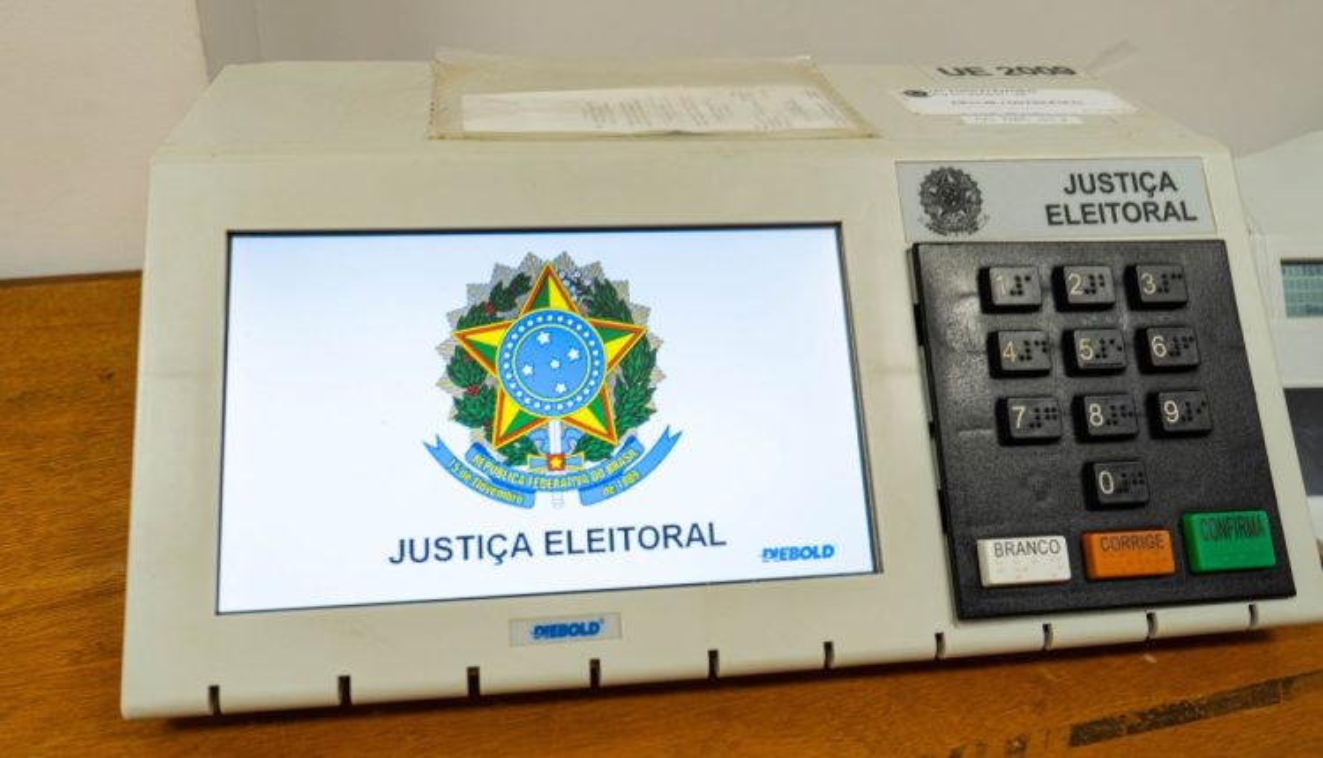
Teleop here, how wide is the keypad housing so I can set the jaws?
Approx. 12.3 cm
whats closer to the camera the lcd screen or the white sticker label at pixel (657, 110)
The lcd screen
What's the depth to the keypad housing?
Approx. 42.0 cm
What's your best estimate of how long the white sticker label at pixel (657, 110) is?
Approx. 14.7 cm
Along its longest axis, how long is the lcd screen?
Approx. 21.3 cm
